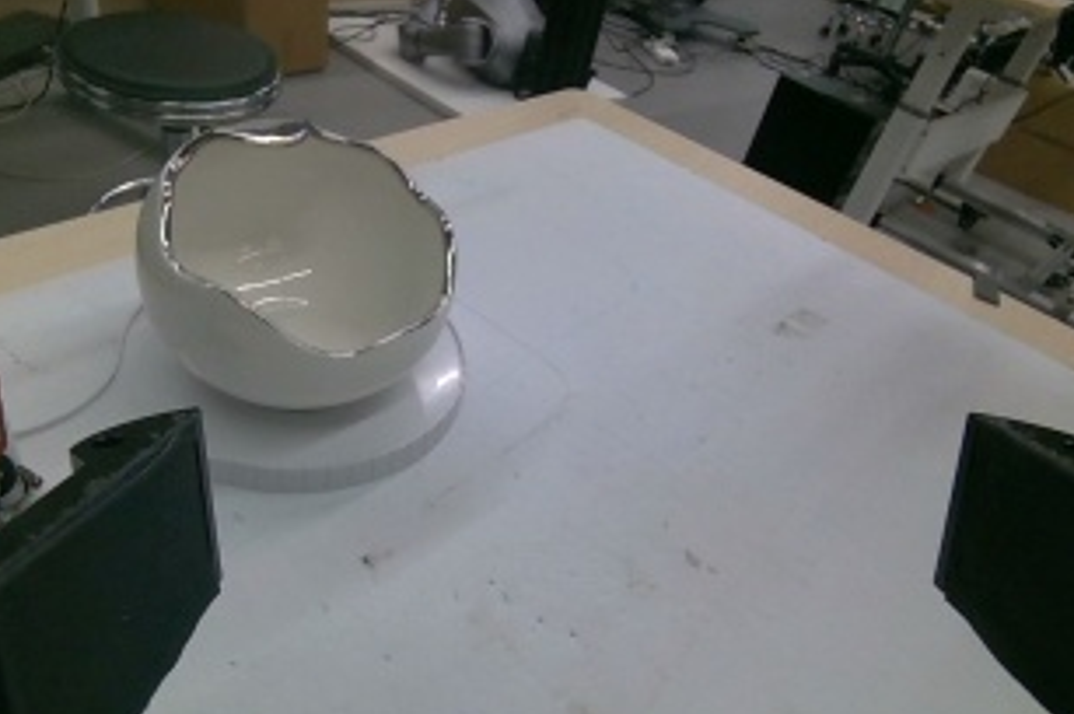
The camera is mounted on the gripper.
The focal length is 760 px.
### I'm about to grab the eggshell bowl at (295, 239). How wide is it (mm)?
About 130 mm

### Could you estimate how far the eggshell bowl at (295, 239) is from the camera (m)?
About 0.372 m

